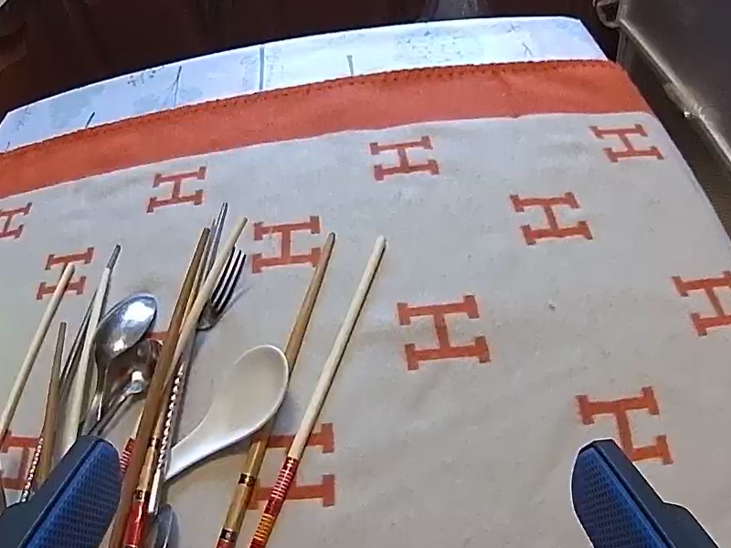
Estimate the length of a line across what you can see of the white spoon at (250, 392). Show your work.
True span ≈ 7.8 cm
Endpoints: (196, 465), (282, 351)
Apparent span = √((282 - 196)² + (465 - 351)²) = 143 px
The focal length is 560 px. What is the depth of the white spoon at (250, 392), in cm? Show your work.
Depth = focal length · true span / apparent span = 560 · 7.8 / 143 = 30.5 cm
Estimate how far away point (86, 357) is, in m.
0.33
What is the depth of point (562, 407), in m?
0.28
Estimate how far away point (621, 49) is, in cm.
92.8
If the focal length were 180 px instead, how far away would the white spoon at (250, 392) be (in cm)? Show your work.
Depth = focal length · true span / apparent span = 180 · 7.8 / 143 = 9.8 cm
